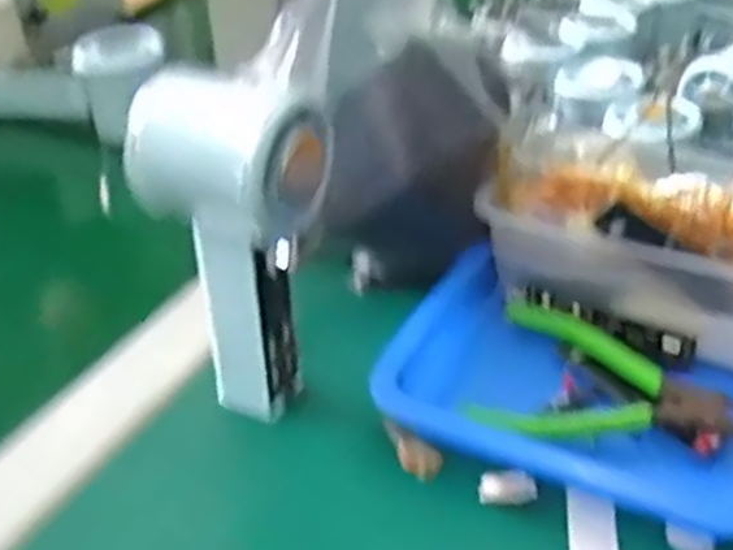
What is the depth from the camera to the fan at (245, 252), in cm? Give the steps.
Edge pixels: (269, 81), (222, 406)
True size across the line of sight ≈ 13.3 cm
Size in the image = sqrt((269 - 222)^2 + (406 - 81)^2) = 328 px
Focal length ≈ 930 px
Depth = focal length * true size / size in the image = 930 * 13.3 / 328 = 37.7 cm
